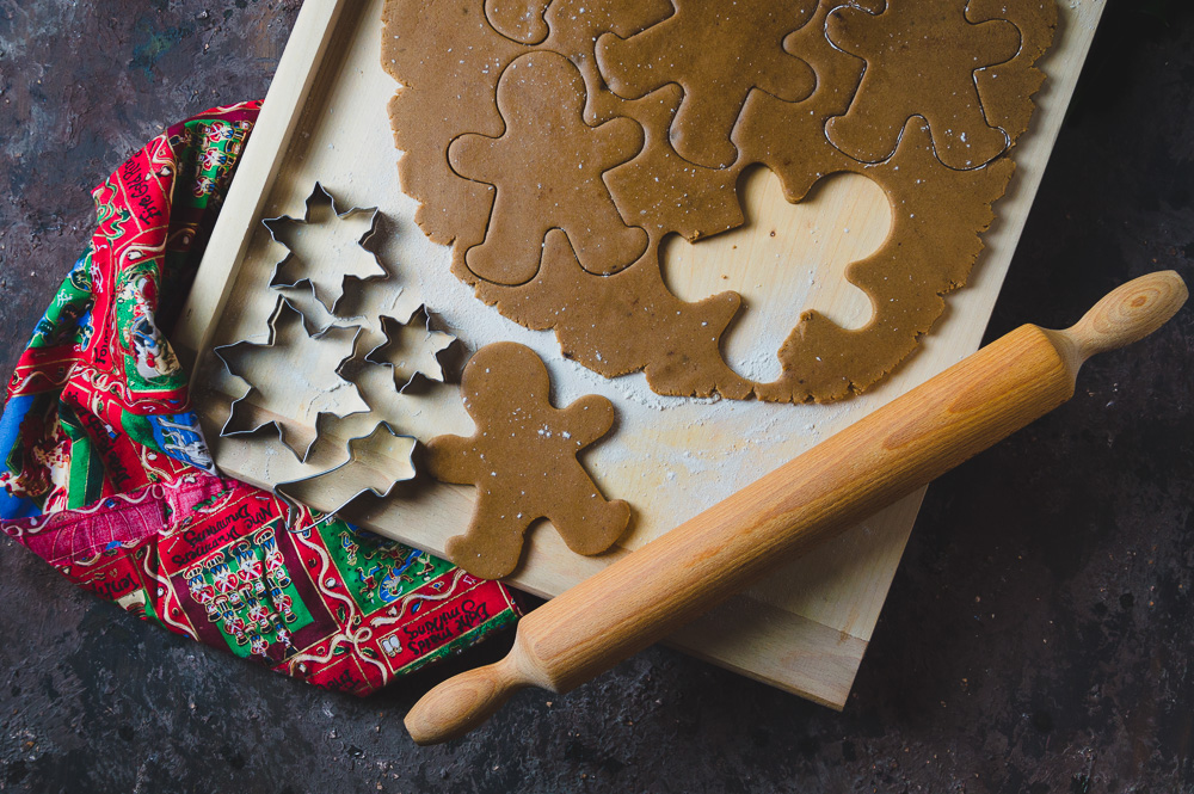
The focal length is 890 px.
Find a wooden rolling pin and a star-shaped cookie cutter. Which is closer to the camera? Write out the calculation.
Wooden rolling pin: at (794, 504), depth ≈ 40.3 cm
Star-shaped cookie cutter: at (271, 342), depth ≈ 45.3 cm
Depths: 40.3 < 45.3
Answer: wooden rolling pin
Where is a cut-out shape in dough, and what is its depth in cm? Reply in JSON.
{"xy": [548, 174], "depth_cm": 45.6}
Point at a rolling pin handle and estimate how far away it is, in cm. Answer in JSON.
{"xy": [465, 701], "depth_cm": 41.4}
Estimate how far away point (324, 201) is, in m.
0.463
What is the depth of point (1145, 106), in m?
0.583
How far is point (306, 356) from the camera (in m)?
0.459
